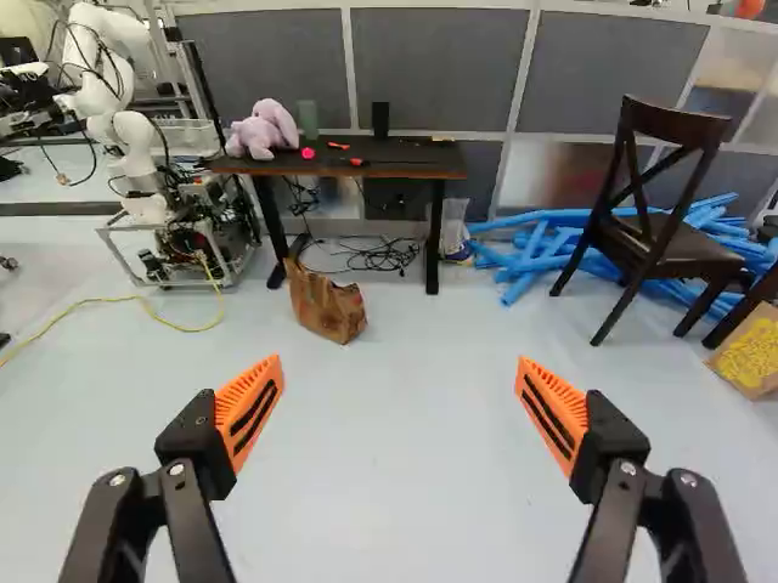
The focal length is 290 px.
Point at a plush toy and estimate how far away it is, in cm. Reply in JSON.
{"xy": [261, 130], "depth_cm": 116.8}
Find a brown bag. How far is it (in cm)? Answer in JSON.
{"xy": [326, 307], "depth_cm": 122.4}
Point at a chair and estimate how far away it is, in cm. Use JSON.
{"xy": [697, 253], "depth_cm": 104.2}
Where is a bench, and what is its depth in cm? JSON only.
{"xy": [426, 158], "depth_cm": 126.5}
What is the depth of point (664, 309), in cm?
147.3
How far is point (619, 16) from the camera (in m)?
1.257
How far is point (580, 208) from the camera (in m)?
1.833
